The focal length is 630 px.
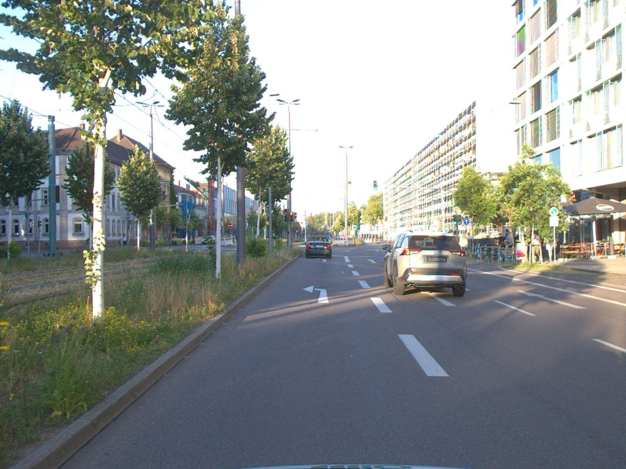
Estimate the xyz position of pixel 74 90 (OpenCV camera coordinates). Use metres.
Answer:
(-3.18, -1.83, 8.48)

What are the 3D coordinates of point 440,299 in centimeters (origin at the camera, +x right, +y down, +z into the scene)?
(321, 155, 1583)

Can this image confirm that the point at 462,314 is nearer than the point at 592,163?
Yes

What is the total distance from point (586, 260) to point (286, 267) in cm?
1783

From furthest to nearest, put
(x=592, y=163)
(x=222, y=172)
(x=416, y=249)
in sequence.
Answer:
(x=592, y=163) → (x=222, y=172) → (x=416, y=249)

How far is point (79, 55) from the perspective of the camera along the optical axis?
8619 millimetres

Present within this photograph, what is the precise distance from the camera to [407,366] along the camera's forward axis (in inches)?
293

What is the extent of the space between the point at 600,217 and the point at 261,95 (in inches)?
1342

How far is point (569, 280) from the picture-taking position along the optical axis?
23.4 metres

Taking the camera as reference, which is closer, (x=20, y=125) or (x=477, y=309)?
(x=477, y=309)

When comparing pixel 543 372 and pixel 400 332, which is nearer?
pixel 543 372

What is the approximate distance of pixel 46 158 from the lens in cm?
2893

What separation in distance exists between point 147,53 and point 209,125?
964 centimetres

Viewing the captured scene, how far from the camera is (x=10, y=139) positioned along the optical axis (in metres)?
27.9

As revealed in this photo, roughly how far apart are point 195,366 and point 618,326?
309 inches

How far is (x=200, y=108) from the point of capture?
18.1 m

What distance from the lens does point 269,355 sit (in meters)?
8.13

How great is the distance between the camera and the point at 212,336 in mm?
9426

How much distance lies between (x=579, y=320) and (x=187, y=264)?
11.4 metres

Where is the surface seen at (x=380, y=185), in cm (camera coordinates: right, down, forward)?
(585, -403, 5423)

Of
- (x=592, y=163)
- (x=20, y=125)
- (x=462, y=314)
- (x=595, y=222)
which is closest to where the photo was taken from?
(x=462, y=314)

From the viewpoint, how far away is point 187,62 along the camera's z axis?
28.2 ft

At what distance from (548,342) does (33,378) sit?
713 cm
